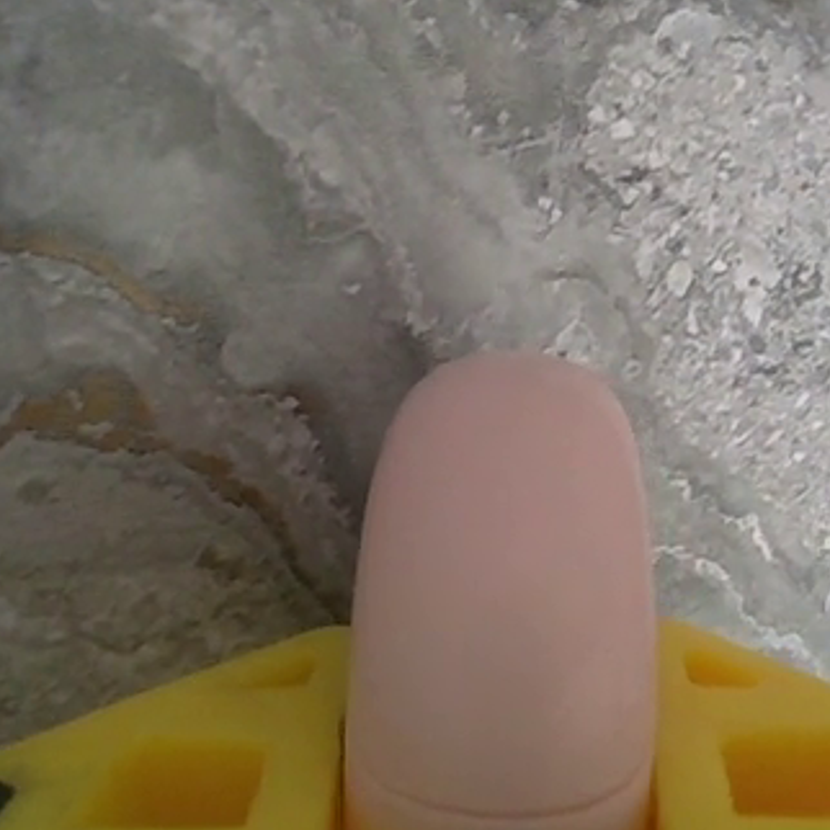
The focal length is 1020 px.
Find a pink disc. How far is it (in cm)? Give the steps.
Position in the image: (498, 586)
Opposite edges: (354, 635), (656, 635)
Span in the image = 656 - 354 = 302 px
True span ≈ 2.0 cm
Depth = focal length × true span / span in the image = 1020 × 2.0 / 302 = 6.8 cm
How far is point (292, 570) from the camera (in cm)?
9.7
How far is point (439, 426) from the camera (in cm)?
7.1
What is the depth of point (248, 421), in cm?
9.2
